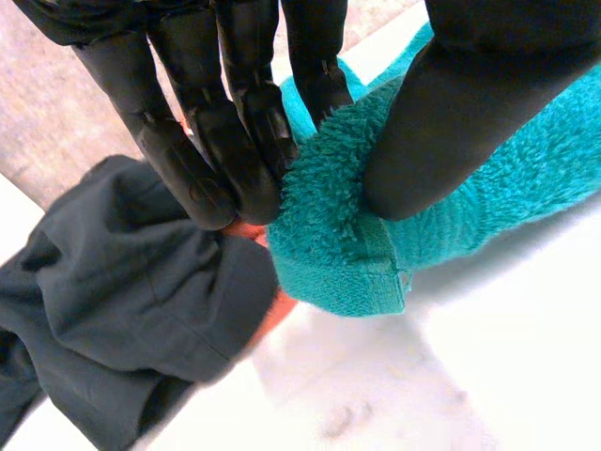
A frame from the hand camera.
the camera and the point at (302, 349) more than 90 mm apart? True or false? True.
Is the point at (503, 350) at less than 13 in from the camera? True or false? True.
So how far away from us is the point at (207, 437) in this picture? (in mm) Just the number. 192
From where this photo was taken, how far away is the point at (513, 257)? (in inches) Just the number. 7.3
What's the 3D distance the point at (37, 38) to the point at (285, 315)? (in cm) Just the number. 54.9
